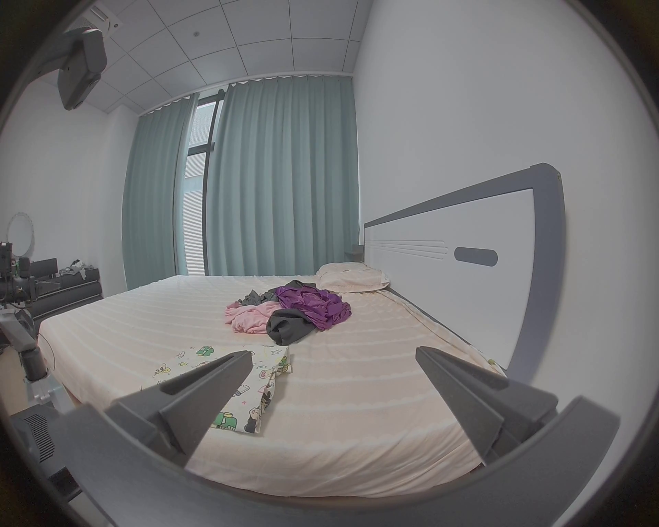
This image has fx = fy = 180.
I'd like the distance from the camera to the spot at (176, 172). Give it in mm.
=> 1633 millimetres
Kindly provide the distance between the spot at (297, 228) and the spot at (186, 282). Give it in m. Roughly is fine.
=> 1.18 metres
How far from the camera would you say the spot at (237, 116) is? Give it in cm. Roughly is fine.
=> 162 centimetres
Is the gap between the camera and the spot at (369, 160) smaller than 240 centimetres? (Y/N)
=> Y
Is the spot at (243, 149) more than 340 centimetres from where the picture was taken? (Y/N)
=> N
